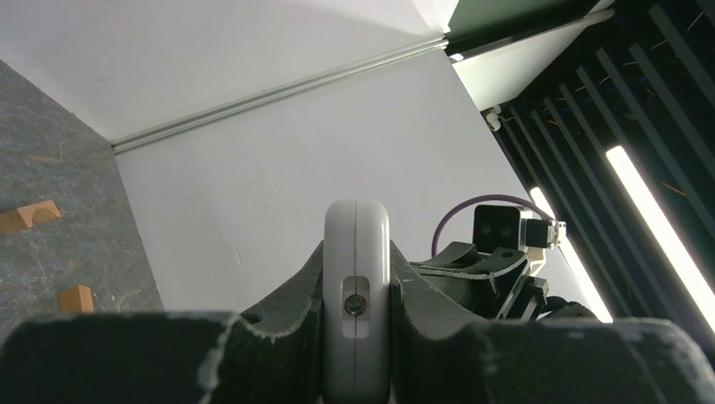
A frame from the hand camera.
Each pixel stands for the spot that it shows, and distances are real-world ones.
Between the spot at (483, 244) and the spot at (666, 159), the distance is 194.4 centimeters.
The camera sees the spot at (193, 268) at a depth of 83.3 centimeters.
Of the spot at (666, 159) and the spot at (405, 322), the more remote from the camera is the spot at (666, 159).
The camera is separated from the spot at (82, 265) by 53.1 centimeters.
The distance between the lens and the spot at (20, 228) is 41.8 centimeters.
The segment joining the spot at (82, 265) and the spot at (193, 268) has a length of 30.8 centimeters.
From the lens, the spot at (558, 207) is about 252.7 centimeters away.
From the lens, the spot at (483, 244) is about 31.0 centimeters away.
